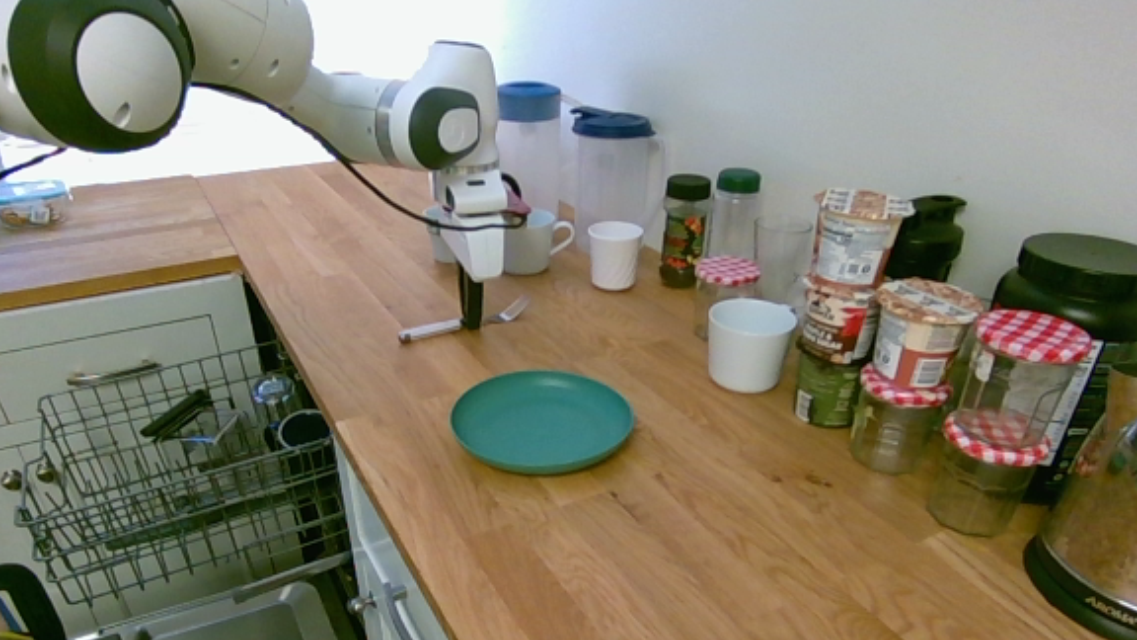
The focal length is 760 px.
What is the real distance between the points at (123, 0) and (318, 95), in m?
0.365
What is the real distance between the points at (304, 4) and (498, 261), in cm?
34.8
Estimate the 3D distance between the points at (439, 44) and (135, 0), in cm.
43.1
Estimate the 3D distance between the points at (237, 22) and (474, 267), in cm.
38.1
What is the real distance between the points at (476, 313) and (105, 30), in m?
0.596
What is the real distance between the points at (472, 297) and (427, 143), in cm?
23.4
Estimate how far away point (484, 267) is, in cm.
90.7
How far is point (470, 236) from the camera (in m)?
0.889
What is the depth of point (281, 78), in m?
0.630
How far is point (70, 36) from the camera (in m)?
0.439
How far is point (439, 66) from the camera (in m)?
0.825
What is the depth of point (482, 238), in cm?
89.3
